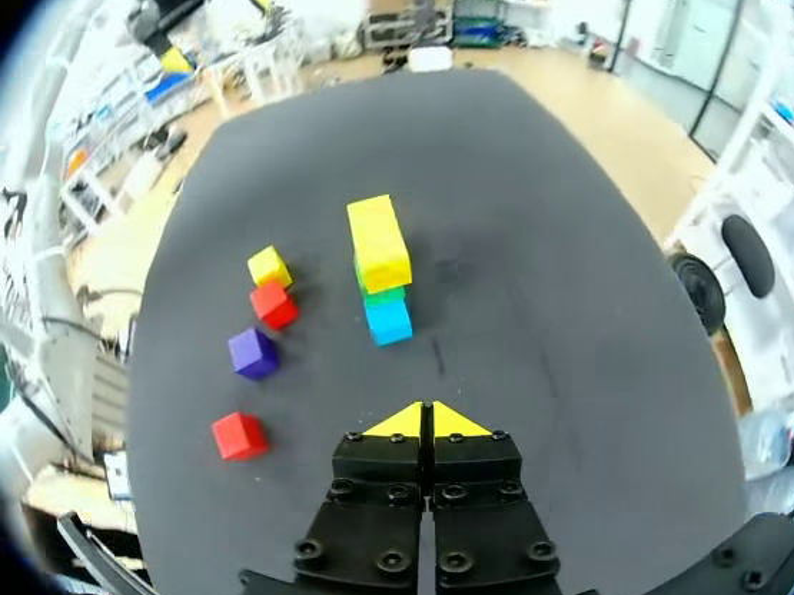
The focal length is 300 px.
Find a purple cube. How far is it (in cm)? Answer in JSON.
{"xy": [252, 349], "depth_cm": 20.7}
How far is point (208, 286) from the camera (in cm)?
27.1
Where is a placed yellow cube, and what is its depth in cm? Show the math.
Position in the image: (382, 259)
Endpoints: (354, 250), (401, 237)
Apparent span = sqrt((401 - 354)^2 + (250 - 237)^2) = 49 px
True span ≈ 3.0 cm
Distance = focal length * true span / apparent span = 300 * 3.0 / 49 = 18.4 cm
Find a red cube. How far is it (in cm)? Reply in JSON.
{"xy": [275, 306], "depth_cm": 22.6}
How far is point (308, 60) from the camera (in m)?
2.53
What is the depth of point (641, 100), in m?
2.29
